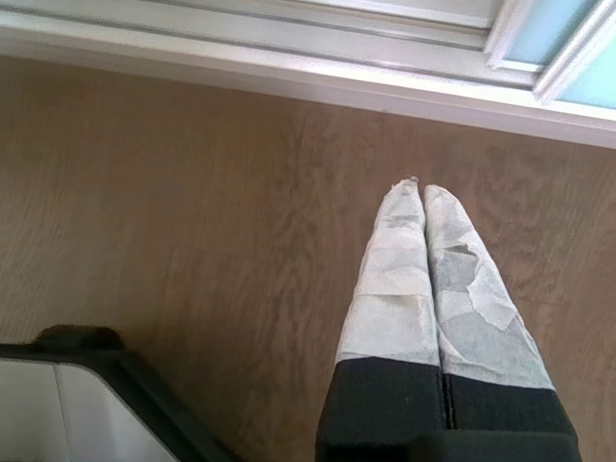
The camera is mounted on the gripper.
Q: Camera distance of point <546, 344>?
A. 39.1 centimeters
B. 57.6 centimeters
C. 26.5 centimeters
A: B.
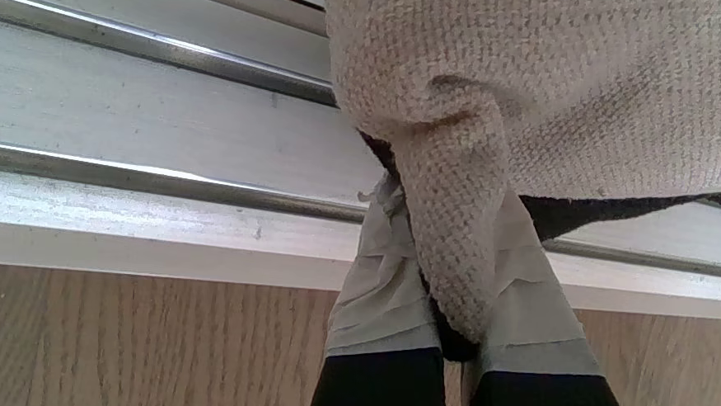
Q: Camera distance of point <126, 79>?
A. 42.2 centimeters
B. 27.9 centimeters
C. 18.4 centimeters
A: C.
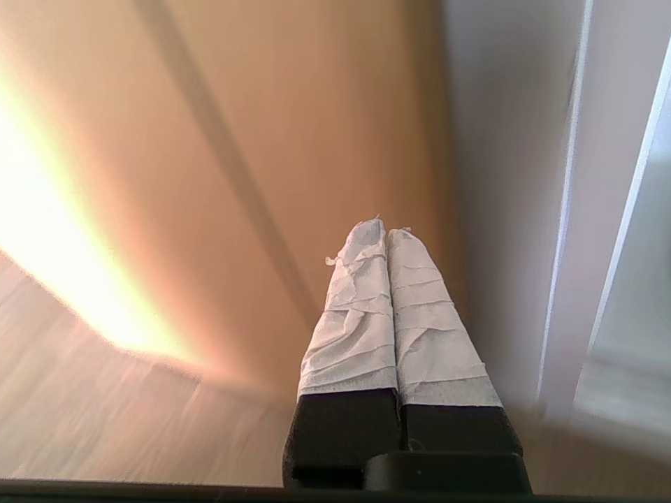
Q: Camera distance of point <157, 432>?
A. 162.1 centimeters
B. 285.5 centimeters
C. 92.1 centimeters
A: C.
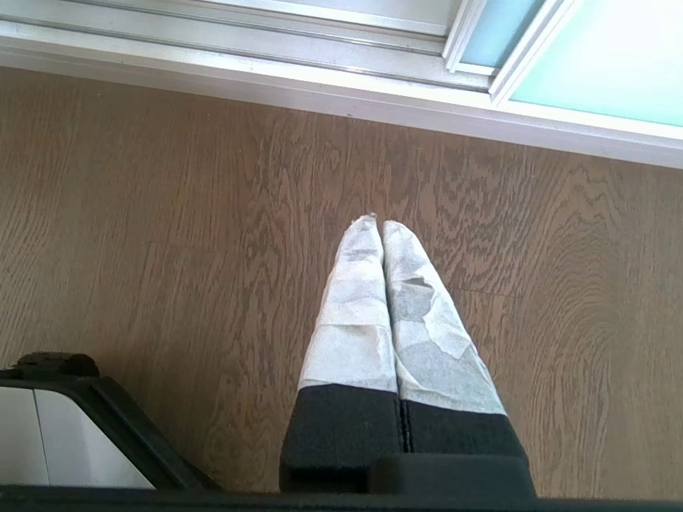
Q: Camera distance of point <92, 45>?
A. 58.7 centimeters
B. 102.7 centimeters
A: A.
